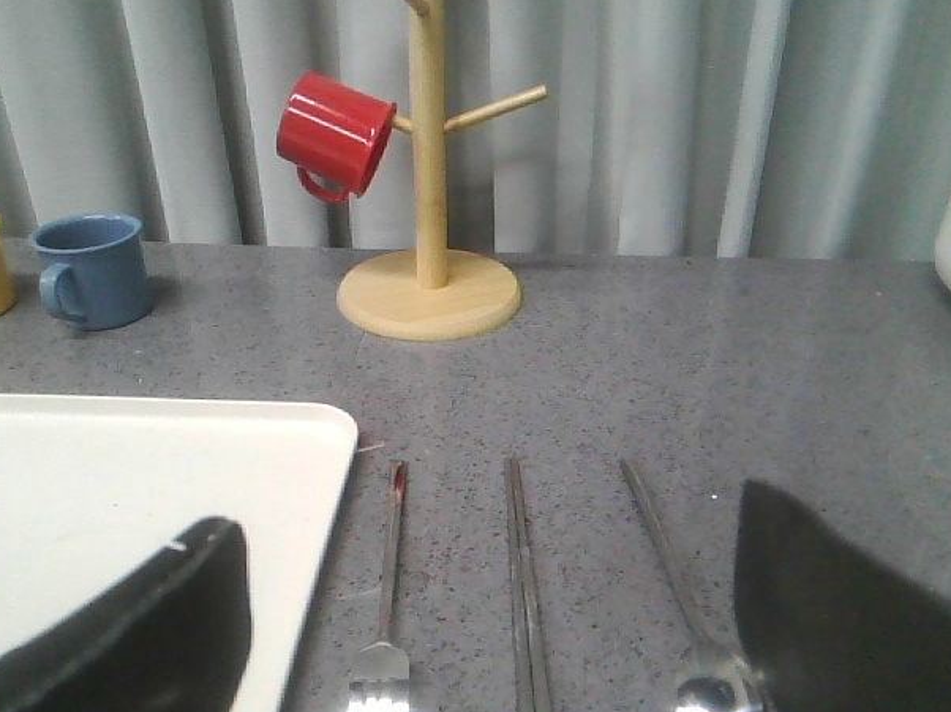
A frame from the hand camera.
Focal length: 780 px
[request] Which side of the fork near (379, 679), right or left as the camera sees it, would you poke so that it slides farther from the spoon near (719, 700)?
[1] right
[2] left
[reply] 1
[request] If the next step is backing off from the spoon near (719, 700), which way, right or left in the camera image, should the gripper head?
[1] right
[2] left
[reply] 2
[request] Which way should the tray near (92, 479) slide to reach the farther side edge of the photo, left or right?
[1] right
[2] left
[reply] 1
